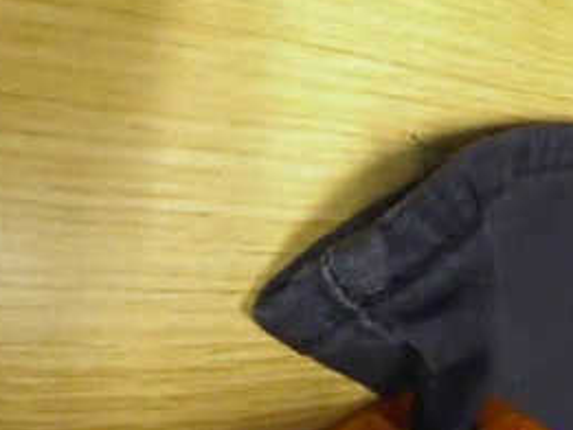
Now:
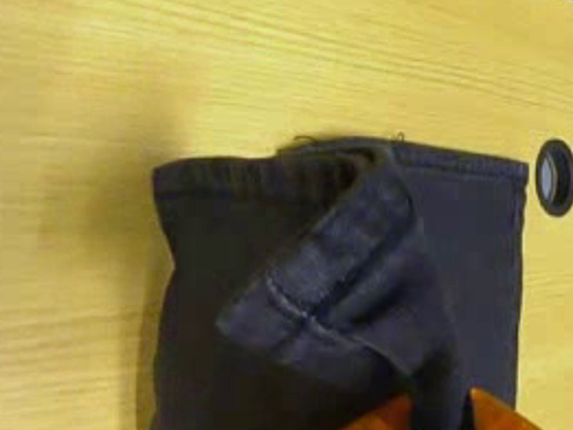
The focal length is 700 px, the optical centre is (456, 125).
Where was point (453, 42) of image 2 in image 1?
out of view
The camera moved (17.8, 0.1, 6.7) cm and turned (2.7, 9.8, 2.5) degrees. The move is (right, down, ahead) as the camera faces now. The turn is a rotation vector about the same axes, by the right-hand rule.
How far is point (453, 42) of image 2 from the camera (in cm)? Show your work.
In image 1: out of view, so can't triangulate
Depth by eye ≈ 36.1 cm
